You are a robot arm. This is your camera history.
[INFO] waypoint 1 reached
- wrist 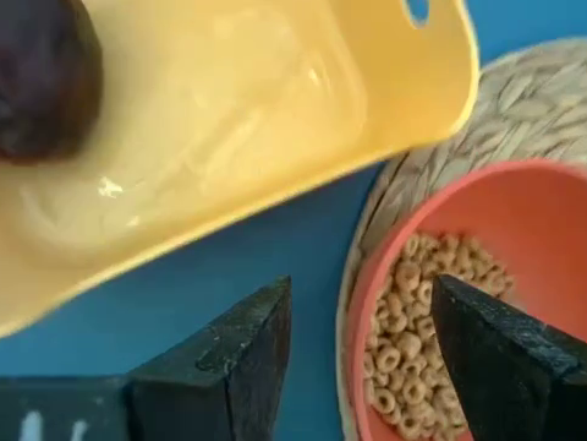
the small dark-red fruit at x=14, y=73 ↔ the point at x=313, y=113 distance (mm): 123
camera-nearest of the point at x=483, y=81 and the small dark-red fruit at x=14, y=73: small dark-red fruit at x=14, y=73
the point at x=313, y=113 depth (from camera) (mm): 208
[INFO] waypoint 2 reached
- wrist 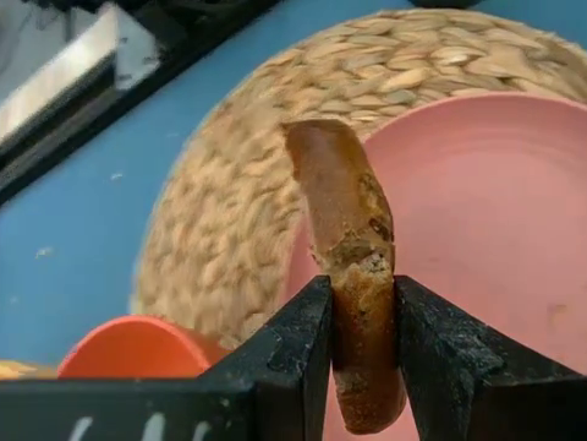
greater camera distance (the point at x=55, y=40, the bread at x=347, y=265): point at x=55, y=40
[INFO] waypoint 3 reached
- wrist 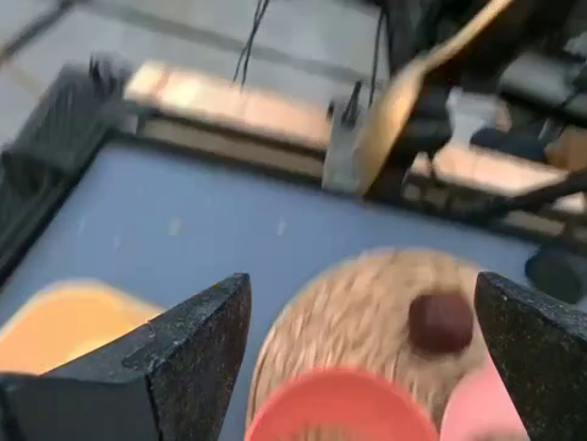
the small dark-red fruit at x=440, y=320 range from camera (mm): 345
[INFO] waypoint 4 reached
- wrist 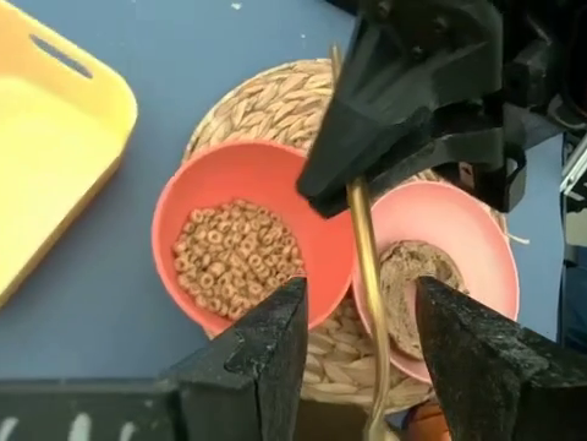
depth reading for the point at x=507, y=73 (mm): 137
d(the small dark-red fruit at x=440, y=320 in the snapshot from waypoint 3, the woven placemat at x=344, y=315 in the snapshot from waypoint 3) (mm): 106
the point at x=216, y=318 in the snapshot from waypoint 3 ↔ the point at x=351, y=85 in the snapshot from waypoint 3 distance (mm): 2215
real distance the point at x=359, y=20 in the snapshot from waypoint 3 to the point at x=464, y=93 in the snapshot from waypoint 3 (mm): 2587
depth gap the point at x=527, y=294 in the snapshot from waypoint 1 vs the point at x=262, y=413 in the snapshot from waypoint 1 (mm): 126
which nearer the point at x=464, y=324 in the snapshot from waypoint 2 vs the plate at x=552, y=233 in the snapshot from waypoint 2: point at x=464, y=324 in the snapshot from waypoint 2
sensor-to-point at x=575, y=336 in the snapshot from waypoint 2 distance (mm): 156
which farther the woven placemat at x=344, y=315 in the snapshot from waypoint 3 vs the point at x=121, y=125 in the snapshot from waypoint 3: point at x=121, y=125 in the snapshot from waypoint 3
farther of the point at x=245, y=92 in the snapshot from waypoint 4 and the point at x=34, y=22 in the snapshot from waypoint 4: point at x=245, y=92 in the snapshot from waypoint 4
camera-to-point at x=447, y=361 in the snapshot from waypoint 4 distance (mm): 81
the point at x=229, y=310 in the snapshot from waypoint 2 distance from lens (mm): 282
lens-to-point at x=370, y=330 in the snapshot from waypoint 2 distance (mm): 87
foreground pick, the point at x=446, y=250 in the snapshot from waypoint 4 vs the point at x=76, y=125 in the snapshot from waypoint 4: point at x=76, y=125 in the snapshot from waypoint 4
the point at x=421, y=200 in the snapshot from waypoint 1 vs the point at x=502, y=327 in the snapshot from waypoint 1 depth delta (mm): 140
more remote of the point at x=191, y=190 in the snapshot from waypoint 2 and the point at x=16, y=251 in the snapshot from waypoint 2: point at x=16, y=251 in the snapshot from waypoint 2
